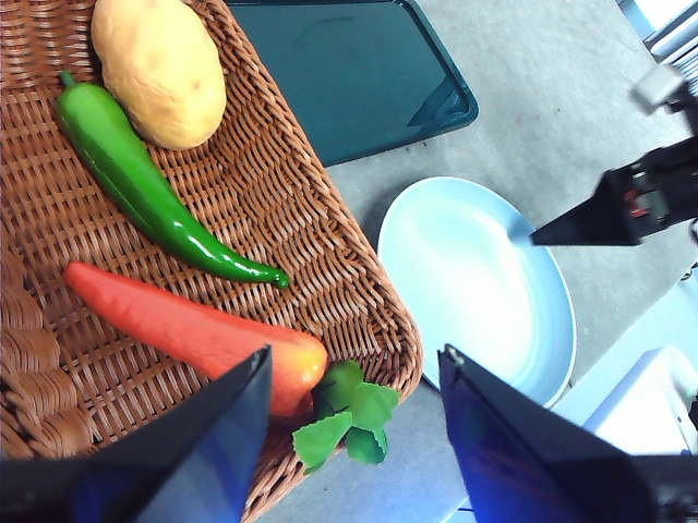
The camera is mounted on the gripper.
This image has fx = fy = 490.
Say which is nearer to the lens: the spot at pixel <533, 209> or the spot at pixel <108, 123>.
Weighing the spot at pixel <533, 209> against the spot at pixel <108, 123> for camera distance, the nearer is the spot at pixel <108, 123>.
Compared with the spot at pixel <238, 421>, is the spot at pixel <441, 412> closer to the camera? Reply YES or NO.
NO
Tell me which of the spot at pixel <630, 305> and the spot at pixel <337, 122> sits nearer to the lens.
When the spot at pixel <630, 305> and the spot at pixel <337, 122> are compared by distance to the camera, the closer is the spot at pixel <337, 122>.
